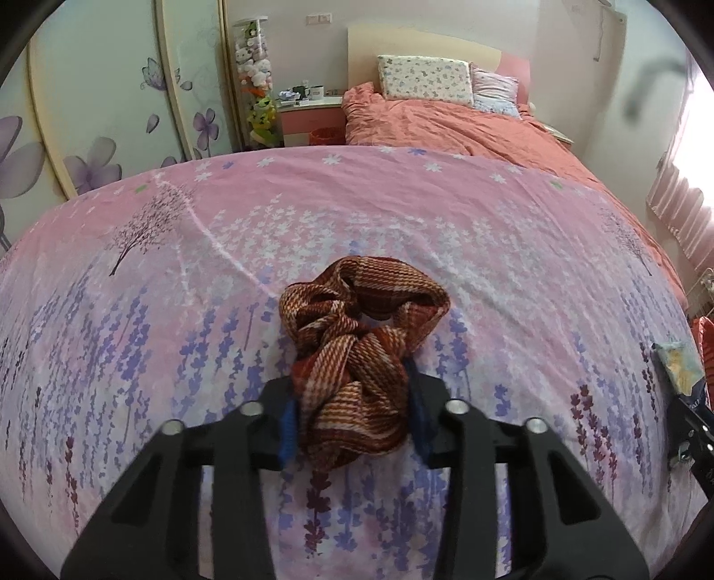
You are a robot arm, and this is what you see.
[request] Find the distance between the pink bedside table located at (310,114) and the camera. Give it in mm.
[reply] Approximately 1489 mm.
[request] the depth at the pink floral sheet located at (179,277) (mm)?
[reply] Approximately 175 mm.
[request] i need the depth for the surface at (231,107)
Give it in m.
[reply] Approximately 1.583 m.
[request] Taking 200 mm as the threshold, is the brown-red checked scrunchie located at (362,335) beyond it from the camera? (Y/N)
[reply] N.
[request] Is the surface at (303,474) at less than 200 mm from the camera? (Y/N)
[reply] Y.
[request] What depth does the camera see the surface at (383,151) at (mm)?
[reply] Approximately 298 mm.
